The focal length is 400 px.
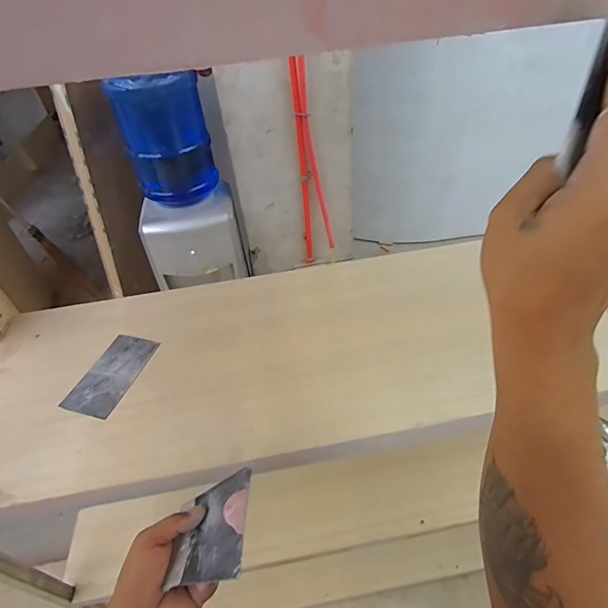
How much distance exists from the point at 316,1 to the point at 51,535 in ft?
6.194

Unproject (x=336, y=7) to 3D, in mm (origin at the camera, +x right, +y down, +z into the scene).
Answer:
(16, -144, 193)

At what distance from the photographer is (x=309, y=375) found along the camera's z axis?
573 millimetres

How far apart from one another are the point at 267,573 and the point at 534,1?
1.376 metres

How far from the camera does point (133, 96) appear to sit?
1051 mm

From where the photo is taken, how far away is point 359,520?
814 millimetres

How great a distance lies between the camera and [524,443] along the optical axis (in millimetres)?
233

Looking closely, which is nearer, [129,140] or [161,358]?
[161,358]

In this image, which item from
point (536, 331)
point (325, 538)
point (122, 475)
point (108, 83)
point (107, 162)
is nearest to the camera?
point (536, 331)

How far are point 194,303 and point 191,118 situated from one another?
724 millimetres

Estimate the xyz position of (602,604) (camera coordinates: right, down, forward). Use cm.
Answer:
(16.7, 16.8, 22.3)

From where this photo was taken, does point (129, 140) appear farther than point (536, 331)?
Yes

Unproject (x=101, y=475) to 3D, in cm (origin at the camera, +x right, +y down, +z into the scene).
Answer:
(-24.4, 20.6, 47.9)

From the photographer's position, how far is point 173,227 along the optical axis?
1287 mm

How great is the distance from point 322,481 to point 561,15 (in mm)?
822

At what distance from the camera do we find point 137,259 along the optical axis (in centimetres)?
161.8

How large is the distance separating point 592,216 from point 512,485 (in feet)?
0.533

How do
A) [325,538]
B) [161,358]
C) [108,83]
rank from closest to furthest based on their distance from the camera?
[161,358]
[325,538]
[108,83]

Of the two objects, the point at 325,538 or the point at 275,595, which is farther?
the point at 275,595

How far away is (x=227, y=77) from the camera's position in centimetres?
108.8

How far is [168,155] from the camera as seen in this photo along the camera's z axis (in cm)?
115.1

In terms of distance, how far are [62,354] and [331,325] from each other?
427 mm

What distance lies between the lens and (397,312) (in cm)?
64.6
